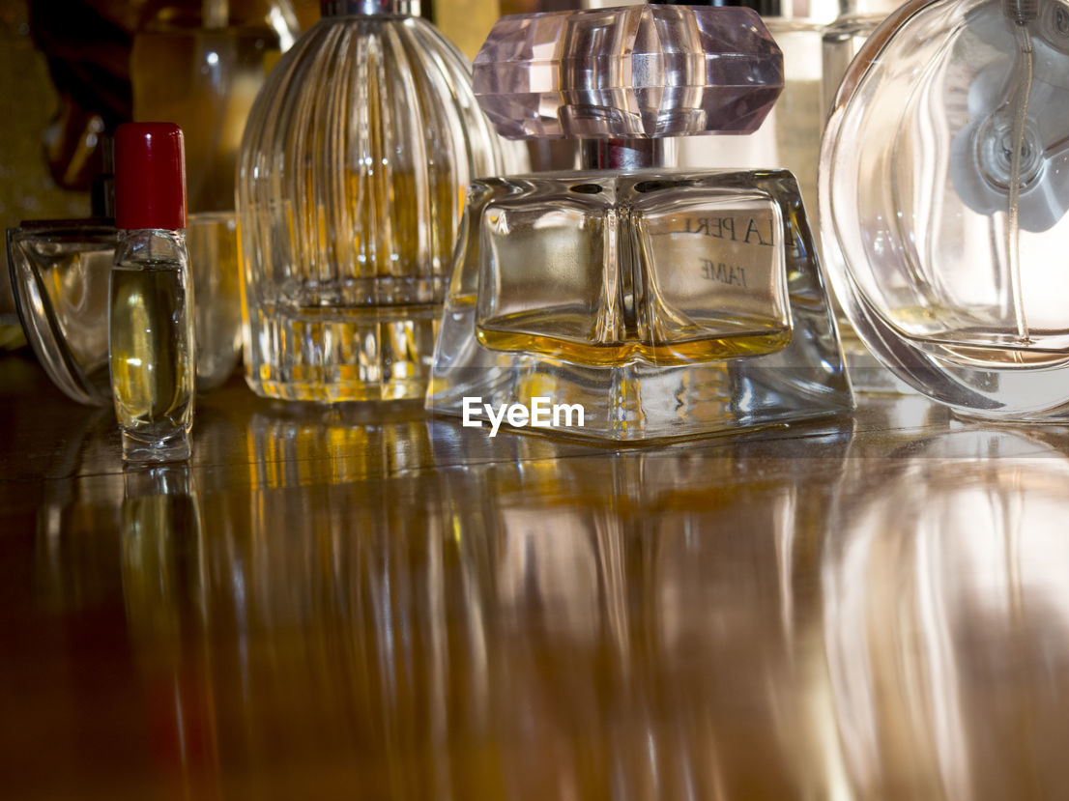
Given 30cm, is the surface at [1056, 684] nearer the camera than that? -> Yep
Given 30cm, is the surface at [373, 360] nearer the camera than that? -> Nope
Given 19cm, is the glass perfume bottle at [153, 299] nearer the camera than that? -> Nope
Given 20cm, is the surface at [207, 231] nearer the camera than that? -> Nope
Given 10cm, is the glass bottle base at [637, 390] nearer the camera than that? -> Nope
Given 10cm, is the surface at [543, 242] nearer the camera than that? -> Nope
